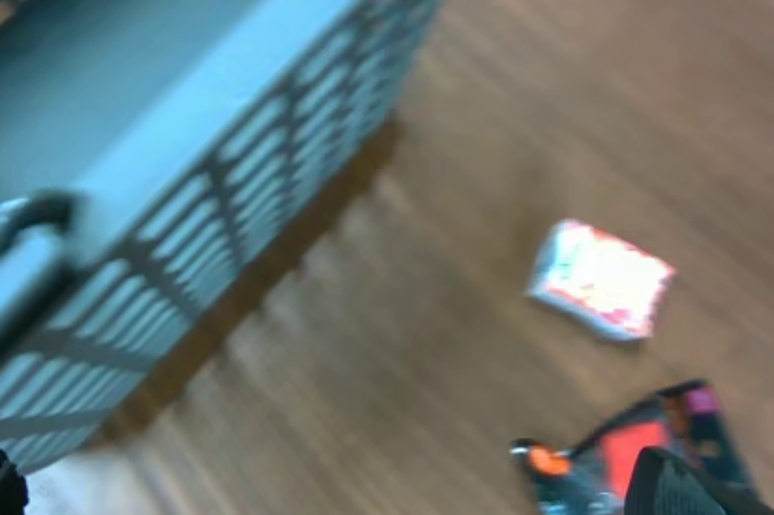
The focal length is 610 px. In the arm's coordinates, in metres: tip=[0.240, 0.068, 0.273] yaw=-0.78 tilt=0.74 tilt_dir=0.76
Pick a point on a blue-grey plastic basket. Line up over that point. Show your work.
Blue-grey plastic basket: at (47, 109)
Going straight down, the gripper lands at: (309, 455)
Offset right in the picture ~ -0.174 m
Offset up in the picture ~ 0.214 m
Picture right, in the arm's axes = (cos(yaw), sin(yaw)) = (cos(-0.78), sin(-0.78)) = (0.711, -0.703)
Picture up, in the arm's axes = (-sin(yaw), cos(yaw)) = (0.703, 0.711)
Move = offset right * picture right + offset up * picture up = -0.174 * (0.711, -0.703) + 0.214 * (0.703, 0.711) = (0.027, 0.274) m
Goal = tip + move = (0.240, 0.068) + (0.027, 0.274) = (0.267, 0.342) m
Distance to move = sqrt(0.027**2 + 0.274**2) = 0.275 m
Lined up already (within 0.02 m)? 0.275 >= 0.02, so no
